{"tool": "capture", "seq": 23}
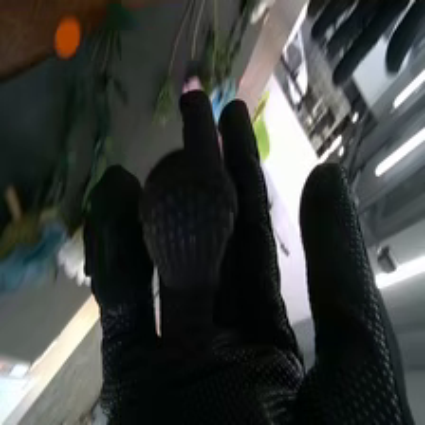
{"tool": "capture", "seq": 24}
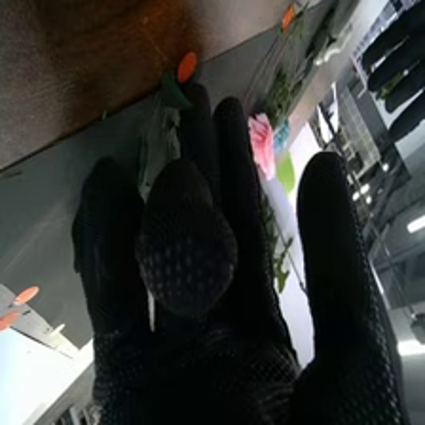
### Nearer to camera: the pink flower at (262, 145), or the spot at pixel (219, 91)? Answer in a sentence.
Pretty sure it's the spot at pixel (219, 91).

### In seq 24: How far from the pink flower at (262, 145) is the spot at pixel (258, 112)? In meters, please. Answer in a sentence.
It's about 0.040 m.

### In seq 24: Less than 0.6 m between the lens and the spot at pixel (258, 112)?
yep

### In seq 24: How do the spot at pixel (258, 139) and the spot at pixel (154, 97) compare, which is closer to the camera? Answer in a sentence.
The spot at pixel (154, 97) is closer.

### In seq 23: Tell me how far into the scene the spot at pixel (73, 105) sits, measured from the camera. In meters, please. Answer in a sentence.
I'd say 0.150 m.

